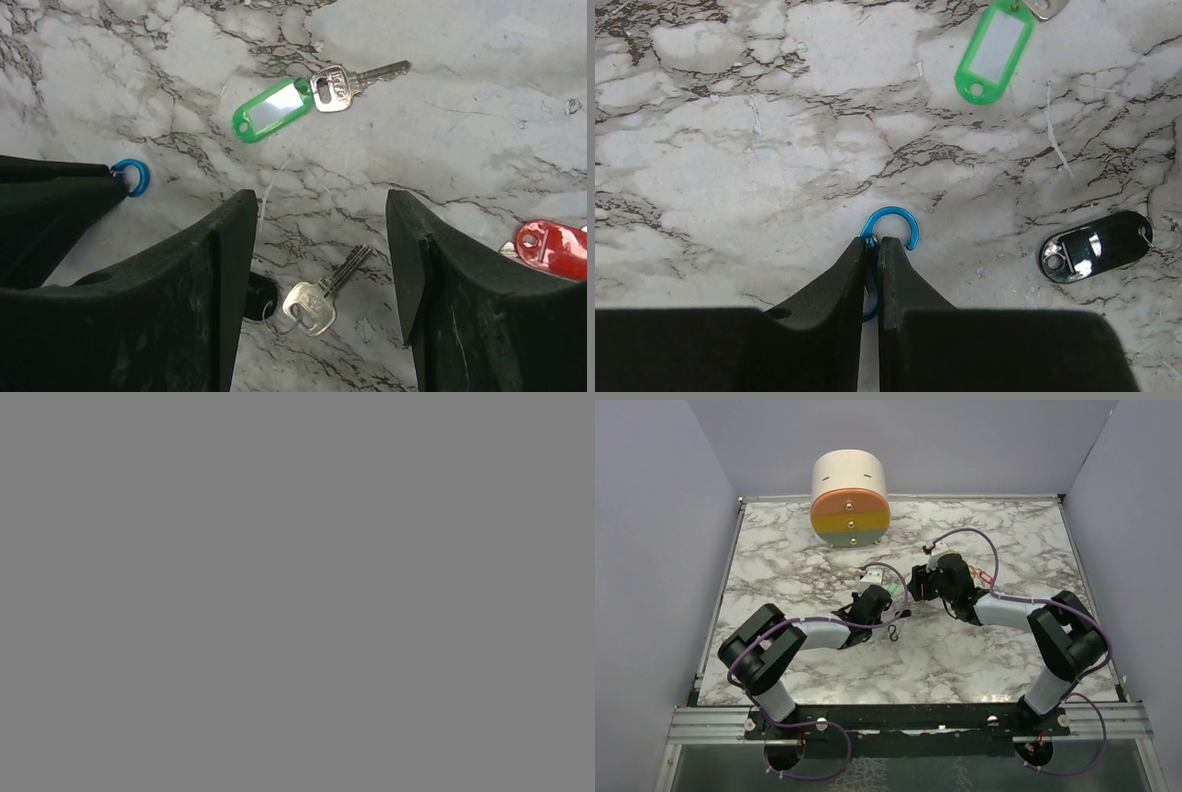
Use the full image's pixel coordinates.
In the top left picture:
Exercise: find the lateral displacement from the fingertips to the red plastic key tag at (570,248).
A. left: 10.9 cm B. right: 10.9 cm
B
